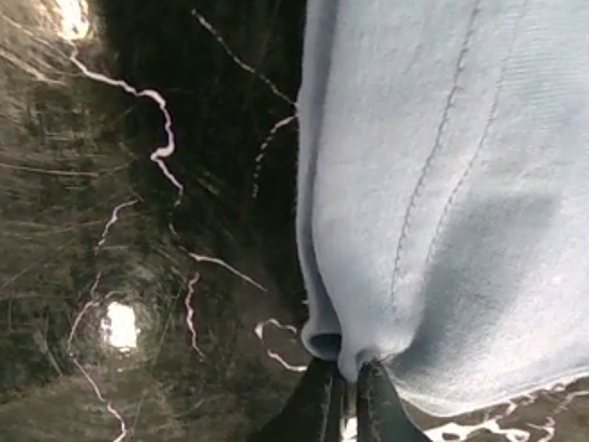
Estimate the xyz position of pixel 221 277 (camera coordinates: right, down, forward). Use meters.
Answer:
(-0.013, 0.010, 0.129)

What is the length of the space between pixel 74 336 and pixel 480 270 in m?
0.078

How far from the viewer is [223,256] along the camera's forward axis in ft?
0.408

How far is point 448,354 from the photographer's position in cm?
14.0

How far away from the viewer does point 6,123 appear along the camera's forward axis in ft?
0.327

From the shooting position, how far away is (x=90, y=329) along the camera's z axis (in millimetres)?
136

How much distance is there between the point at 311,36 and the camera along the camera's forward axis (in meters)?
0.092

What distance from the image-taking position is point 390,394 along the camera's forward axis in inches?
4.49

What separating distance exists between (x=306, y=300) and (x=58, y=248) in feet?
0.151

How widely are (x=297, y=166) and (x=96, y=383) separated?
72 mm

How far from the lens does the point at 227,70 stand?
97 mm

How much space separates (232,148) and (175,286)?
0.112 ft

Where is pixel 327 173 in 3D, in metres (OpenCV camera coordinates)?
(0.005, -0.007, 0.107)

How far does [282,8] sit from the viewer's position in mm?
91

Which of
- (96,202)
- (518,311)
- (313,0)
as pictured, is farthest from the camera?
(518,311)

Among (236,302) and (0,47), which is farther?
(236,302)

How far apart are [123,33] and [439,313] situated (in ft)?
0.249

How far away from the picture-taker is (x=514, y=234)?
121mm

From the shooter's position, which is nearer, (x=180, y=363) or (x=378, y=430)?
(x=378, y=430)

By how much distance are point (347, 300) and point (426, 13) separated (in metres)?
0.055

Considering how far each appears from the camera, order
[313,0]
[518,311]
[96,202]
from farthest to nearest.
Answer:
[518,311]
[96,202]
[313,0]

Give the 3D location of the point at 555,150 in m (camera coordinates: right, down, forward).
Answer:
(0.042, -0.011, 0.109)
